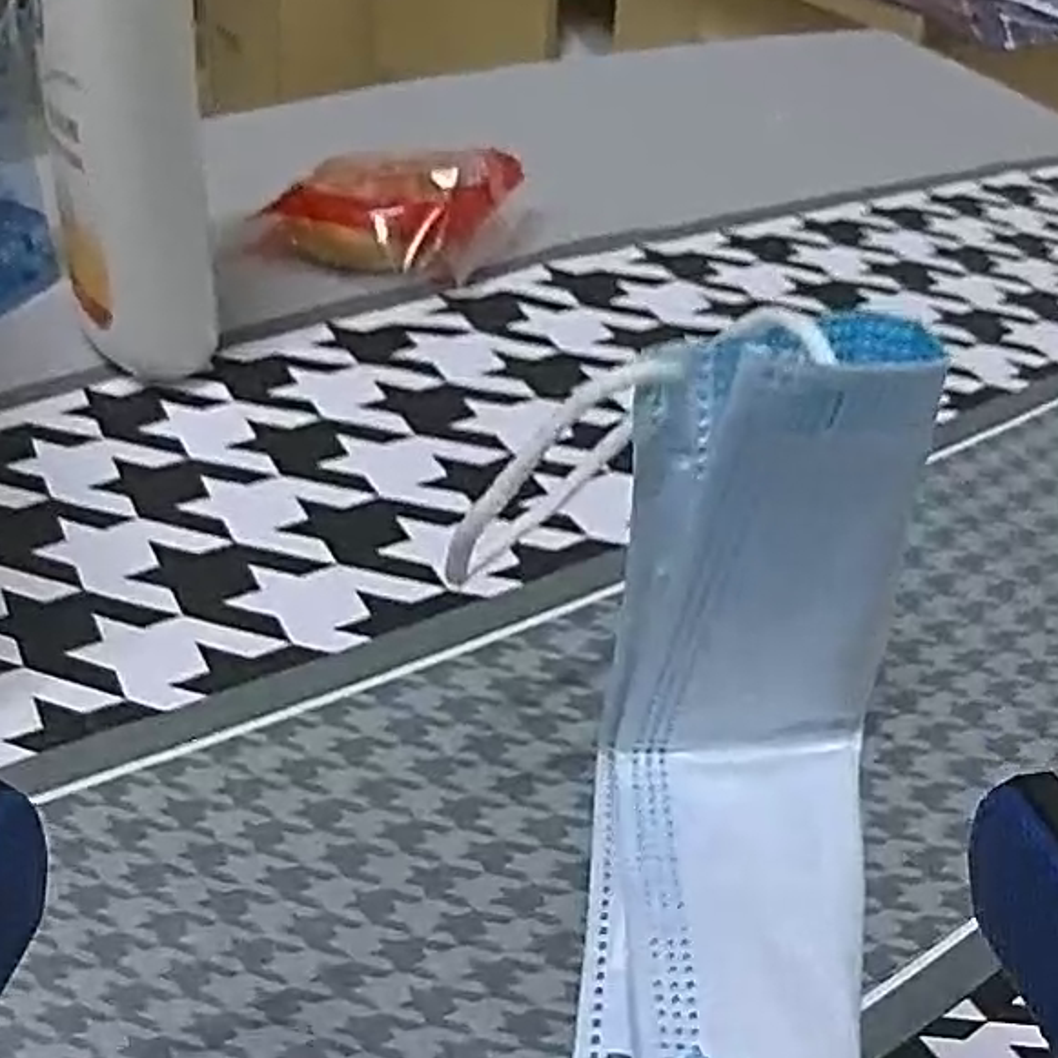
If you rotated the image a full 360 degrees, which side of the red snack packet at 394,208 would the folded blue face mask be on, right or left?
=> right
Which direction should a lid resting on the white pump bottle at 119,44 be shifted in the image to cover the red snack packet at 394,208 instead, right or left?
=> right
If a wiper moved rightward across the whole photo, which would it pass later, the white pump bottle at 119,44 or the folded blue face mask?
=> the folded blue face mask
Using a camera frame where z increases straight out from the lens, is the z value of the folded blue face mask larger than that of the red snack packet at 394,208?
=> no
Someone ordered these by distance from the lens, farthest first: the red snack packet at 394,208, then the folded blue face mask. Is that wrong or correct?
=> correct
